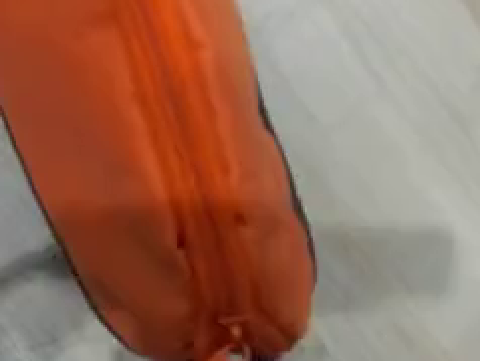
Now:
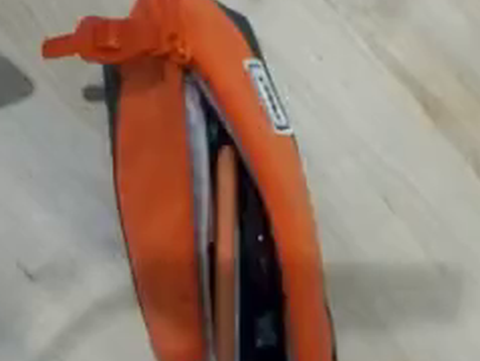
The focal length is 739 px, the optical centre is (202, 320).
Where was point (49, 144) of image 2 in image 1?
out of view
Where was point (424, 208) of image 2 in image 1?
out of view
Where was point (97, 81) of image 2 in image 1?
out of view
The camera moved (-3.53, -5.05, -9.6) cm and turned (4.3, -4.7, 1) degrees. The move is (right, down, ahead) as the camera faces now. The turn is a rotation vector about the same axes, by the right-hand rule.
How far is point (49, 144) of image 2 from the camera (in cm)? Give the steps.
Match in image 1: out of view, so can't triangulate
Depth by eye: about 38.4 cm
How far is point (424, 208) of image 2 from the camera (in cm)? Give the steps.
Match in image 1: out of view, so can't triangulate
Depth by eye: about 39.4 cm
